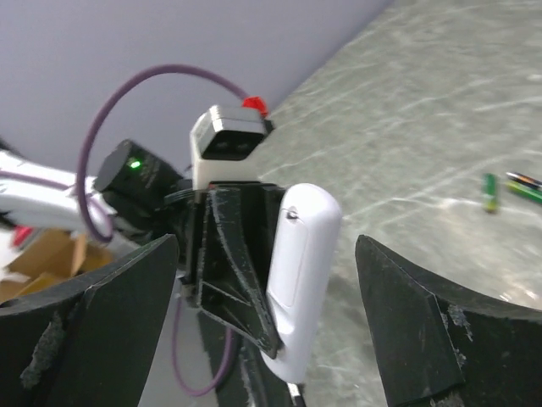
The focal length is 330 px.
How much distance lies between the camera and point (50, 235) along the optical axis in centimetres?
72.6

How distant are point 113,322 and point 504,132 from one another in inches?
17.24

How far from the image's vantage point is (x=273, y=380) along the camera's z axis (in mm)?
408

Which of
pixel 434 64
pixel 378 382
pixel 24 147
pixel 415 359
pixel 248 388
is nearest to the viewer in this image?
pixel 415 359

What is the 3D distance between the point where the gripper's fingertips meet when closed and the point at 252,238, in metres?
0.129

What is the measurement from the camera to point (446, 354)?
68 mm

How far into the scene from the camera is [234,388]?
1.412 feet

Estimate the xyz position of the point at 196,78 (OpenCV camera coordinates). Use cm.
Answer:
(-15.5, -23.6, 63.5)

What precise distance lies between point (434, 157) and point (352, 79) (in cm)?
23.5

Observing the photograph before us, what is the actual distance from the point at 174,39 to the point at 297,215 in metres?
0.519

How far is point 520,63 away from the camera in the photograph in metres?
0.409

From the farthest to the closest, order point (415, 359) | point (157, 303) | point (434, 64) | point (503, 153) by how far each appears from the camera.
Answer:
point (434, 64) > point (503, 153) > point (157, 303) > point (415, 359)

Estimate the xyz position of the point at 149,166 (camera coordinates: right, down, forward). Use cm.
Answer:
(-11.4, -3.1, 29.7)

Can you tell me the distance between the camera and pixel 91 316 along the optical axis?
8.2 cm

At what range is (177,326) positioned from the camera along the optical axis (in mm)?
548

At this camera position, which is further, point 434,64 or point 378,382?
point 434,64

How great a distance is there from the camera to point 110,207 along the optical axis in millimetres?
290

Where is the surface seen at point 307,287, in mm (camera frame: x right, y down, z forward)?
(19, 53, 204)

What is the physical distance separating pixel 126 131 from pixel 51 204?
326 mm

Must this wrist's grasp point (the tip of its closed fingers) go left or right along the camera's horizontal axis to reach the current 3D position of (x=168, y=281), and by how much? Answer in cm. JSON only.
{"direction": "left", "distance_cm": 3.9}

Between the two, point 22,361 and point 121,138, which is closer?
point 22,361

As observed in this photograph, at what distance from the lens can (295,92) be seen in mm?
663

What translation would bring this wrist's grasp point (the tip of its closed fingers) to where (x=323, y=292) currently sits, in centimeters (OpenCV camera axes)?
(3.4, 3.9, 5.9)

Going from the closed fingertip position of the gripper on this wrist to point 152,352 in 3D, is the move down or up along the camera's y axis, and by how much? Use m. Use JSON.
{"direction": "down", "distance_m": 0.036}

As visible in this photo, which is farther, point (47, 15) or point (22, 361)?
point (47, 15)

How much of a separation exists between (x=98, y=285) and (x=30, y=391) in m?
0.027

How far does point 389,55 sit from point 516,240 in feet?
1.196
